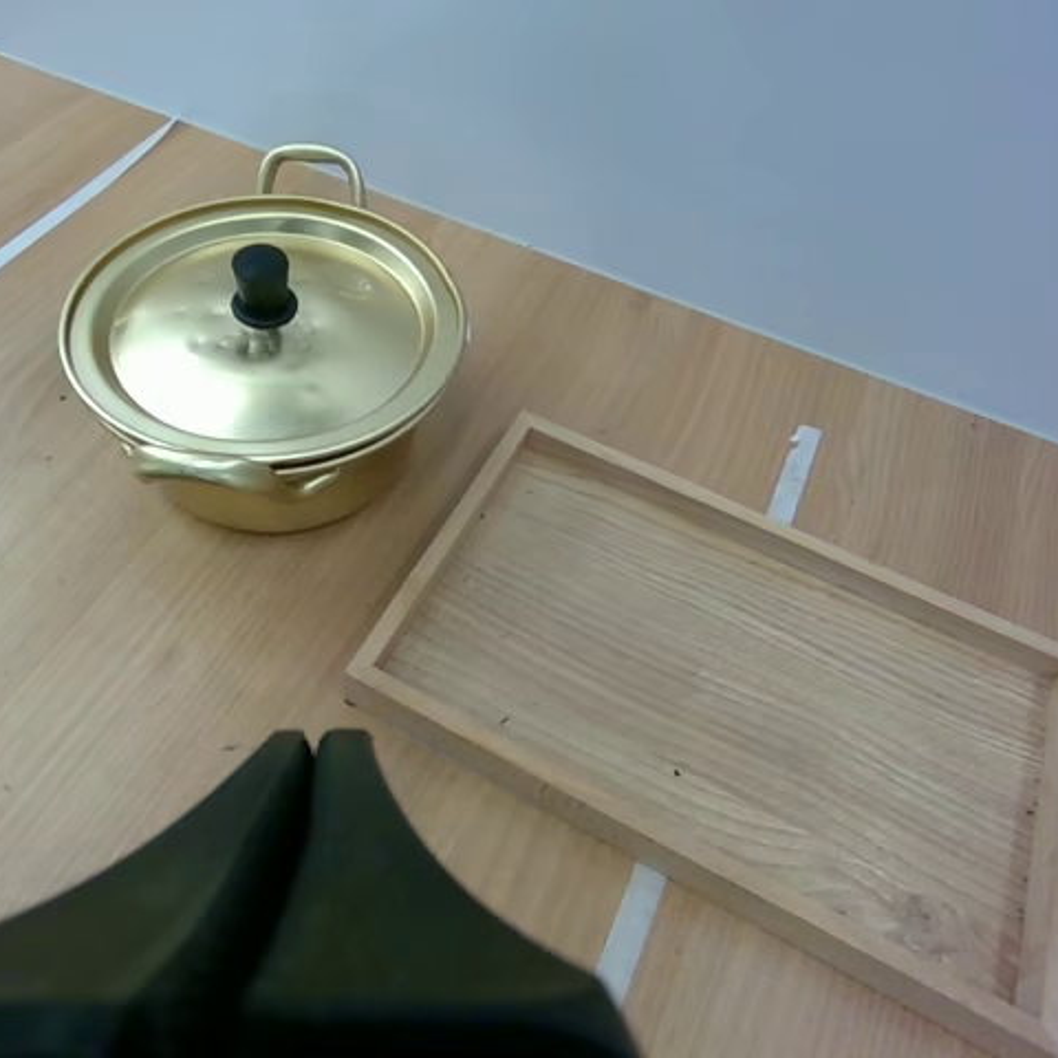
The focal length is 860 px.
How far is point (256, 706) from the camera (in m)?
0.34
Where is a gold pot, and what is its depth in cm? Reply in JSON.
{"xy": [265, 340], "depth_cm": 35.1}
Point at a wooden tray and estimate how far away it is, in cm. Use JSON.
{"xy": [829, 743], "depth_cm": 33.3}
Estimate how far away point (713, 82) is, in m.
0.40
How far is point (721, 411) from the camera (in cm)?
44.6
